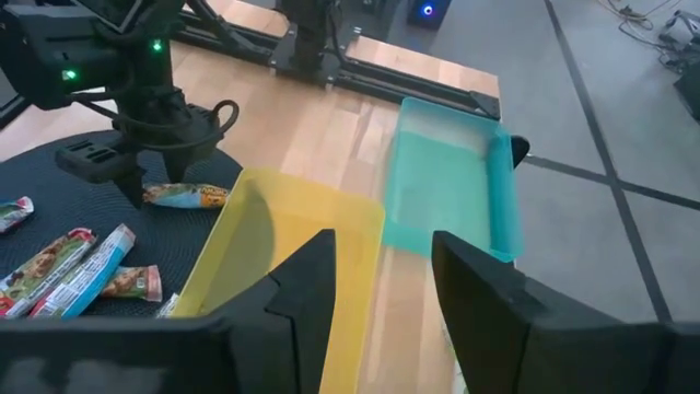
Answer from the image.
Input: How far off is the point at (491, 195) from whoever took this picture? Roughly is fine. Tell me briefly.
Output: Around 57 centimeters.
Input: Need depth of the point at (302, 263) from the camera. Roughly is fine. Tell me briefly.
Output: It's roughly 8 centimeters from the lens.
Input: Roughly how far is the point at (491, 195) from the point at (633, 256) in the actual scene? Roughly is fine. Tell me briefly.
Output: Somewhere around 167 centimeters.
Input: Along the viewing direction, how far away is the point at (446, 55)? Roughly is fine. Tell me briefly.
Output: The camera is 250 centimeters from the point at (446, 55).
Input: Can you measure the point at (381, 157) to the point at (302, 263)? Roughly is fine. Tell me briefly.
Output: Best guess: 52 centimeters.
Input: Give me the range from the camera to the point at (381, 157). Roughly is fine. Tell me briefly.
Output: It's 59 centimeters away.
Input: Tell me the distance between the point at (446, 55) and the point at (571, 116). Roughly is fine. Tell me briefly.
Output: About 94 centimeters apart.
